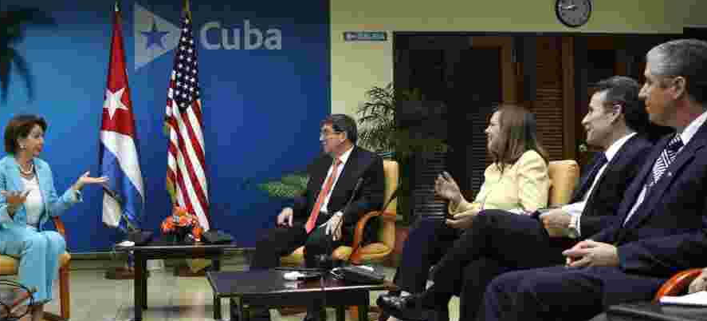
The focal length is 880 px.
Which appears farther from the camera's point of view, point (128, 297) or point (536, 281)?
point (128, 297)

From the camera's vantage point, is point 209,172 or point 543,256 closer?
point 543,256

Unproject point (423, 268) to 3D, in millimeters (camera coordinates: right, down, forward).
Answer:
(307, 473, 3883)

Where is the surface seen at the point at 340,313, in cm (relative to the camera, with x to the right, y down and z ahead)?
(-5, 63, 365)

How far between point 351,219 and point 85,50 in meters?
3.62

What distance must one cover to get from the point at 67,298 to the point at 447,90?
4130mm

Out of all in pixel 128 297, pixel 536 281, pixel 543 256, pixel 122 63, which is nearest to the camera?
pixel 536 281

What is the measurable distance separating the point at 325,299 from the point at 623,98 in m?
1.40

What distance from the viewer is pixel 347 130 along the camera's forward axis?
17.1 feet

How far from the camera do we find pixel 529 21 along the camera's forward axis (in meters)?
8.11

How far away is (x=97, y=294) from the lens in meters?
6.18

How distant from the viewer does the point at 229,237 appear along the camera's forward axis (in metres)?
5.14

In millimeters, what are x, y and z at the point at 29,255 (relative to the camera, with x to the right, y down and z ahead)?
(-1734, 505, 4684)

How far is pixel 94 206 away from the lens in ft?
24.5

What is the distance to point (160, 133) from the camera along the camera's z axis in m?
7.57

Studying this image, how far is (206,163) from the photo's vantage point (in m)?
7.63

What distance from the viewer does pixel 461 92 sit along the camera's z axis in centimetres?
802

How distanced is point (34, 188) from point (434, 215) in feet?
13.0

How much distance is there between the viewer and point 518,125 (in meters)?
4.09

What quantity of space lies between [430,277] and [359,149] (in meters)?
1.62

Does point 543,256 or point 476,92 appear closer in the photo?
point 543,256

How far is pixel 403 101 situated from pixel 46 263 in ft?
12.6

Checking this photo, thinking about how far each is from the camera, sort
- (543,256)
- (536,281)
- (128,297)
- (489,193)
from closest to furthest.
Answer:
(536,281), (543,256), (489,193), (128,297)
